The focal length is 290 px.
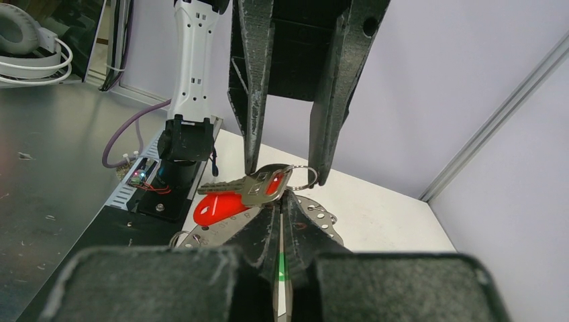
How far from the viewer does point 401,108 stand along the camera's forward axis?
0.817 metres

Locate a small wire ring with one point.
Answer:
(303, 178)

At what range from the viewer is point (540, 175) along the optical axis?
2.218 ft

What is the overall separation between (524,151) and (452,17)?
383 millimetres

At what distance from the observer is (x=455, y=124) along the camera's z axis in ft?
2.775

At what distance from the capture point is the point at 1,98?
0.558 metres

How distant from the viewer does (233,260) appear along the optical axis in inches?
1.35

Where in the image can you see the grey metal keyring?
(315, 219)

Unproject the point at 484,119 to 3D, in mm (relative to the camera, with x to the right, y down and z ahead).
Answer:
(581, -127, 835)

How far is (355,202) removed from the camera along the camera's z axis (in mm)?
776

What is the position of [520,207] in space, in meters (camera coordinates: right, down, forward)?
(0.571, 0.107, 0.695)

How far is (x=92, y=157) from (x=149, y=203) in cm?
15.4

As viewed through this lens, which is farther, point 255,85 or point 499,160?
point 499,160

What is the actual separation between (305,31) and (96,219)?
43.8 cm

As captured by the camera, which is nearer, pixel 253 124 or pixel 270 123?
pixel 253 124

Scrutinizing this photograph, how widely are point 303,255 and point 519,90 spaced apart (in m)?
0.967

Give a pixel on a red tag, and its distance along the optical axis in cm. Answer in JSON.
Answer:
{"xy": [216, 206], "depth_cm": 14.0}

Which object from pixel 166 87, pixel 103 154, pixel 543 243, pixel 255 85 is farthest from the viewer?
pixel 166 87

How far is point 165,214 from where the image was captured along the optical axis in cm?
49.3

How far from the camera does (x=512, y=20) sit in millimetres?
682
